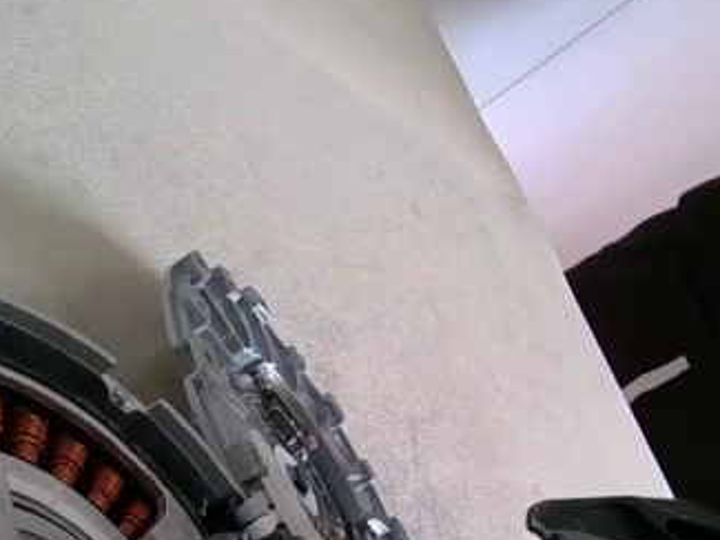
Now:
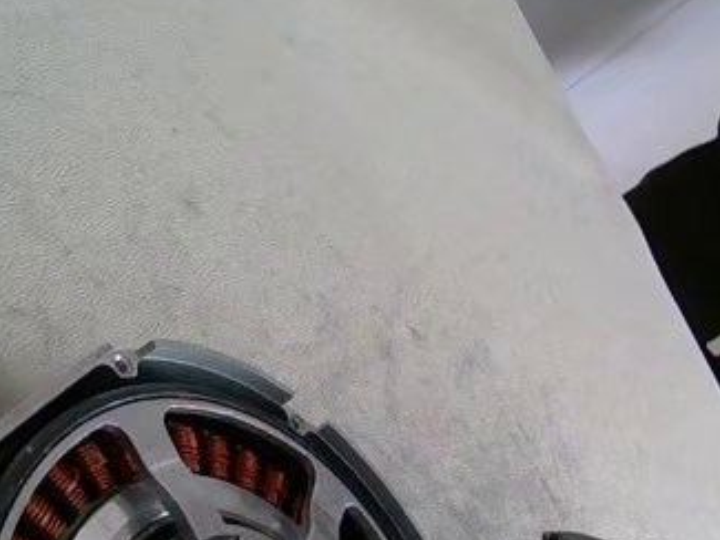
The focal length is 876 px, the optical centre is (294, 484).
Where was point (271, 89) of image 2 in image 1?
[111, 71]
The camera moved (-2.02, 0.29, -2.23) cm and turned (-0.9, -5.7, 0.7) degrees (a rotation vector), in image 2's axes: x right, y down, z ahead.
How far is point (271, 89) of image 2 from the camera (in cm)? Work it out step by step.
In image 1: (111, 71)
Lens distortion: small
Corrected for the turn = (111, 71) rotated by (0.9, 5.7, -0.7) degrees = (194, 63)
Shift in x = 194 - 271 = -77 px
Pixels from centre = 194 - 294 = -100 px
Depth = (focal length × move right - pixels from centre × move ahead) / shift = (876 × (-2.02) - (-100) × (-2.23)) / (-77) = (-1769.52 - 223) / (-77) = -1992.52 / (-77) = 25.9 cm
